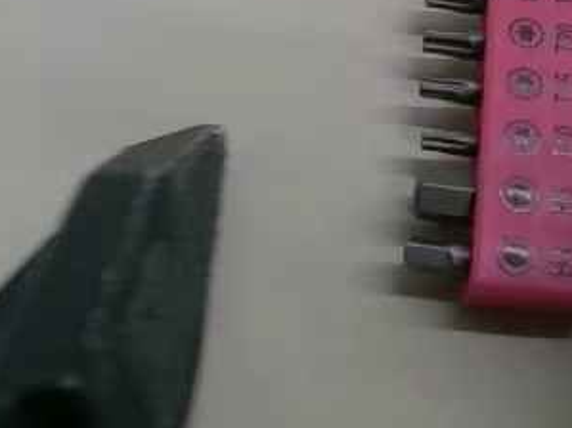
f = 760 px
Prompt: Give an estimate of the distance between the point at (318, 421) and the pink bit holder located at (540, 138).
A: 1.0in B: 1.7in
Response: B

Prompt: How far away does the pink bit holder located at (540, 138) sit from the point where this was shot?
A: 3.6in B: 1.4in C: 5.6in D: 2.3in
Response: A

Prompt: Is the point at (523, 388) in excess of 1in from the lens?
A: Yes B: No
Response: A

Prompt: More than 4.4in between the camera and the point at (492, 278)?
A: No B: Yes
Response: A

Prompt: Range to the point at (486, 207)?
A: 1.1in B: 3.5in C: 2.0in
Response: B

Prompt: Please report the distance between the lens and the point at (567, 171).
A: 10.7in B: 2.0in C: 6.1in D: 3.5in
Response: D

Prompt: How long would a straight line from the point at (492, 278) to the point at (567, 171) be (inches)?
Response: 0.6in

